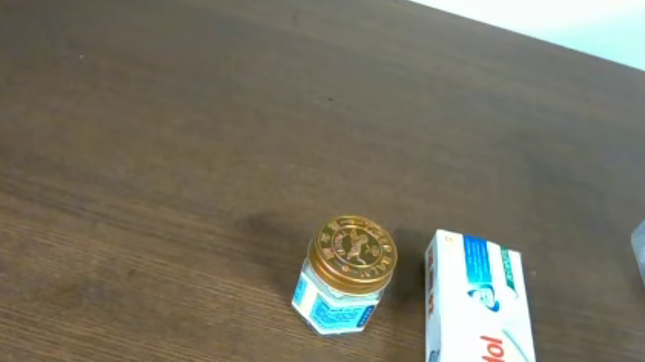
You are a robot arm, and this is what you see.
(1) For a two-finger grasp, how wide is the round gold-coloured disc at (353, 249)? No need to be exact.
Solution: Roughly 0.04 m.
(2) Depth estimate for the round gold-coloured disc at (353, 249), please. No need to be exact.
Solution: Roughly 0.22 m.
